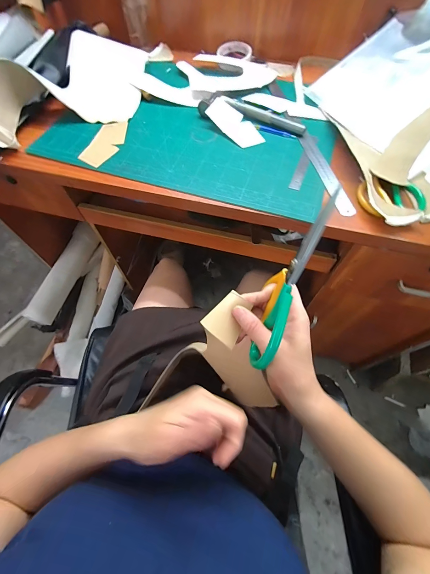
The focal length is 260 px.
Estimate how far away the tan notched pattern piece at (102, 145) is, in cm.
54.8
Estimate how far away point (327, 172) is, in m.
0.50
